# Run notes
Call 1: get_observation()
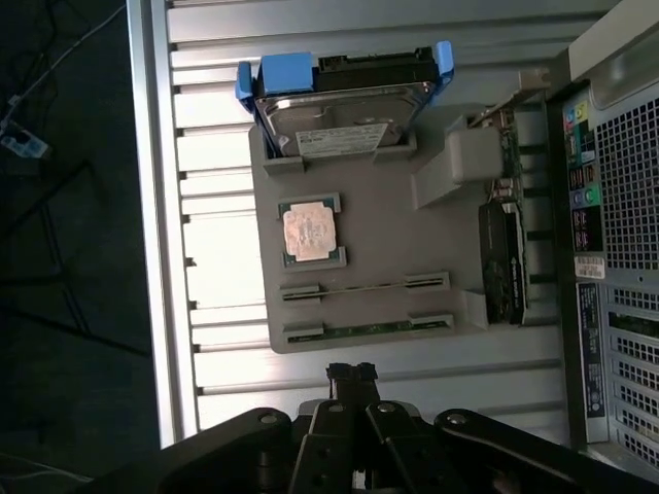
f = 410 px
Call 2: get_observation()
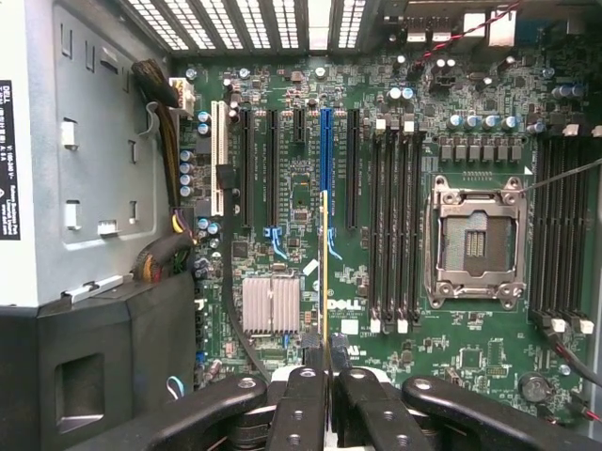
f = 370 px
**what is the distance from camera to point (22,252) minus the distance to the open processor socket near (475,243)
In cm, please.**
Around -13.2 centimetres.

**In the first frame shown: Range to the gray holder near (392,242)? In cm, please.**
Around 36.3 centimetres.

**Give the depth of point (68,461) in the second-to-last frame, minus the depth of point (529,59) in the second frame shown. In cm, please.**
92.8 centimetres.

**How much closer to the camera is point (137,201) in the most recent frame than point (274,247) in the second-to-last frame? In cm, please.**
12.0 centimetres.

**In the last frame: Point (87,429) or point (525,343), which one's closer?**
Point (87,429).

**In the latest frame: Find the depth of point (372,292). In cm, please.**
Around 29.2 centimetres.

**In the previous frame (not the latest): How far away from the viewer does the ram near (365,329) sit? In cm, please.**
Around 36.2 centimetres.

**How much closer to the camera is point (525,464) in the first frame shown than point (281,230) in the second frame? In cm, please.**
21.2 centimetres.

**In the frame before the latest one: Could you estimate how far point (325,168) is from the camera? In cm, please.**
Around 36.3 centimetres.

